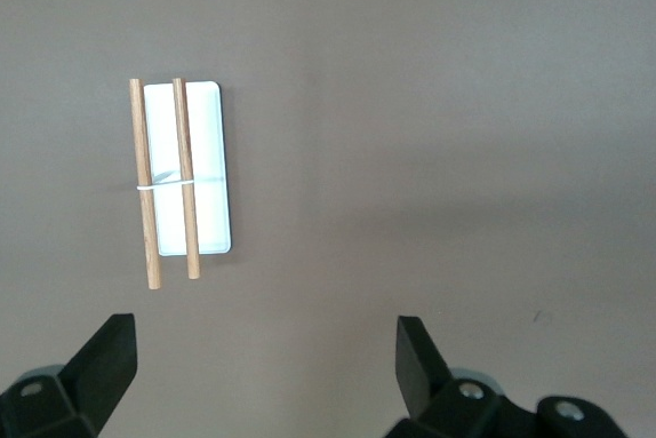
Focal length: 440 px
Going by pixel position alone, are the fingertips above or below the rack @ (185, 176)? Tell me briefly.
The fingertips appear below the rack @ (185, 176) in the image.
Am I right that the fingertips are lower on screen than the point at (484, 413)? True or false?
False.
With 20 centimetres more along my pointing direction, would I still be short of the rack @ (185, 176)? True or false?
true
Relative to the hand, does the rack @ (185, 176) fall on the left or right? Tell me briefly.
It's left for the rack @ (185, 176).
